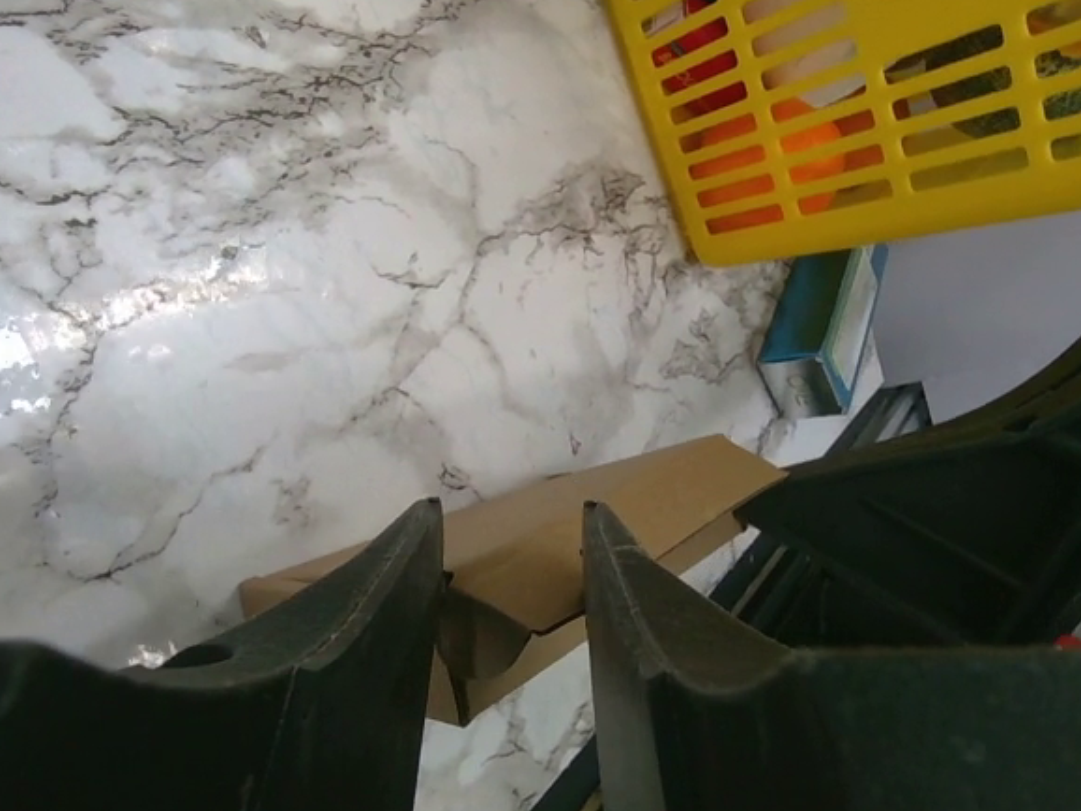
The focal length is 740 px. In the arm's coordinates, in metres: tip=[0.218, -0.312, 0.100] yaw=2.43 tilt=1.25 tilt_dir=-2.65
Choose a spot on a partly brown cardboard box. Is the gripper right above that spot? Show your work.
Partly brown cardboard box: at (513, 602)
Where the gripper would land: (288, 541)
Offset right in the image ≈ 0.001 m
Offset up in the image ≈ -0.016 m
Image right, in the arm's axes = (cos(yaw), sin(yaw)) = (cos(2.43), sin(2.43)) = (-0.757, 0.653)
Image up, in the arm's axes = (-sin(yaw), cos(yaw)) = (-0.653, -0.757)
Move = offset right × image right + offset up × image up = 0.001 × (-0.757, 0.653) + (-0.016) × (-0.653, -0.757) = (0.010, 0.013) m
Target = tip + move = (0.218, -0.312) + (0.010, 0.013) = (0.228, -0.299) m
Distance to move = √(0.010² + 0.013²) = 0.016 m
Lined up (within 0.02 m)? 0.016 < 0.02, so yes
